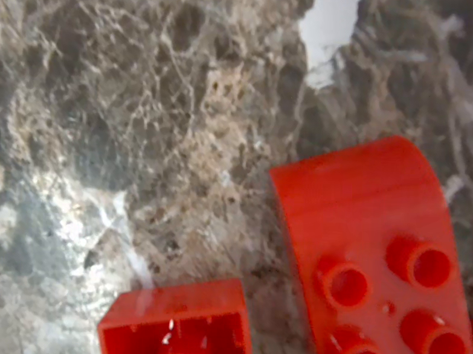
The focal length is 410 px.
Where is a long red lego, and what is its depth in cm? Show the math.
Location: (363, 202)
Edge pixels: (301, 285), (455, 246)
Apparent size = √((455 − 301)² + (285 − 246)²) = 159 px
Real size ≈ 3.1 cm
Distance = focal length × real size ÷ apparent size = 410 × 3.1 ÷ 159 = 8.0 cm
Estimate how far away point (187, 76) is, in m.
0.10
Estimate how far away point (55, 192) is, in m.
0.11
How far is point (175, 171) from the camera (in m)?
0.10
